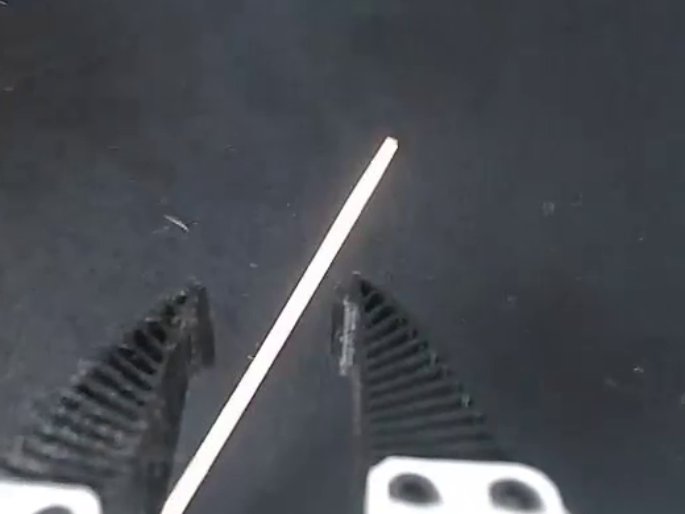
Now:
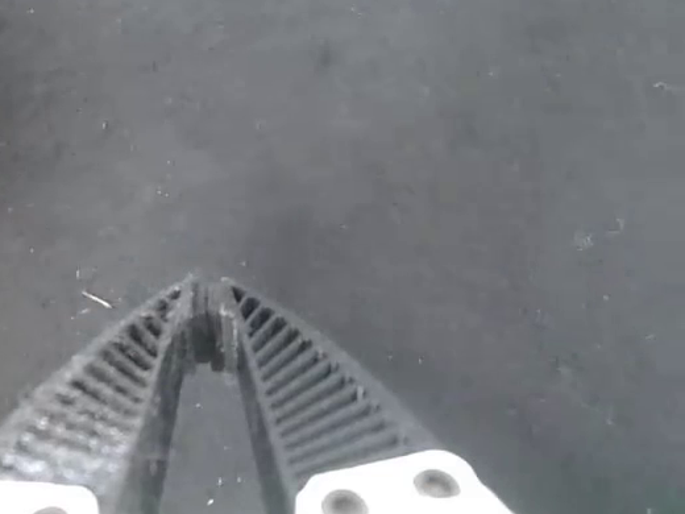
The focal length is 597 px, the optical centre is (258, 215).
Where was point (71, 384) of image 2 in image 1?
on the gripper
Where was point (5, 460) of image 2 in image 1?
on the gripper
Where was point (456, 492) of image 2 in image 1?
on the gripper
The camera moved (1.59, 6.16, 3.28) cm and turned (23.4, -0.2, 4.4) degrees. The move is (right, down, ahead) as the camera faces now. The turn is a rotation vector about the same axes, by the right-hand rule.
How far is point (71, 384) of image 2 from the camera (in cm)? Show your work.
Same point in image 1: it moves with the camera, so can't triangulate
Depth by eye ≈ 9.6 cm
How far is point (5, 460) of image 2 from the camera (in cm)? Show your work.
Same point in image 1: it moves with the camera, so can't triangulate
Depth by eye ≈ 8.2 cm
